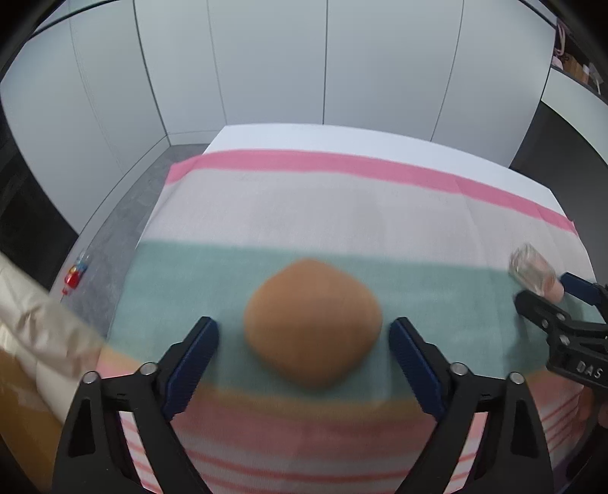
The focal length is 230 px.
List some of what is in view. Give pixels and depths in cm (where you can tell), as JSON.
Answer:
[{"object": "pale sleeve", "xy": [41, 330]}, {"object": "bottle", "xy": [534, 272]}, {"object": "striped cloth", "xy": [342, 212], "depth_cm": 16.1}]

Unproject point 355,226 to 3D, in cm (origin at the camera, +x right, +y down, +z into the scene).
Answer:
(3.6, -2.0, 15.4)

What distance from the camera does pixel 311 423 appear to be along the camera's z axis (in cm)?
9.0

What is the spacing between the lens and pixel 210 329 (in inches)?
4.08

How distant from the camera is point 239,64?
0.69 meters

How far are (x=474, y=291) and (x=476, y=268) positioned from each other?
20 mm

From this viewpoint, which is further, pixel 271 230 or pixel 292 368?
pixel 271 230

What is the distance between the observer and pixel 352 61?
0.61 metres

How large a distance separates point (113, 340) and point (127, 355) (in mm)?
17

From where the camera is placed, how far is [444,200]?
0.17m

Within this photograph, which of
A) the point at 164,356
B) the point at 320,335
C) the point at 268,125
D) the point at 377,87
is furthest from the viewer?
the point at 377,87

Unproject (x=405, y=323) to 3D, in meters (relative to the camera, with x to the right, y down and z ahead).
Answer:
(0.049, 0.032, 0.100)

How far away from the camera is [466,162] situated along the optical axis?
0.21 meters

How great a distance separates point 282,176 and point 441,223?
133mm

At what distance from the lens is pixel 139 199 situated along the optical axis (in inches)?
33.83

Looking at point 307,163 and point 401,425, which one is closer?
point 401,425

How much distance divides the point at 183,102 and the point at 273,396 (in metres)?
1.28

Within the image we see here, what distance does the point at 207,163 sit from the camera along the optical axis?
0.20 meters
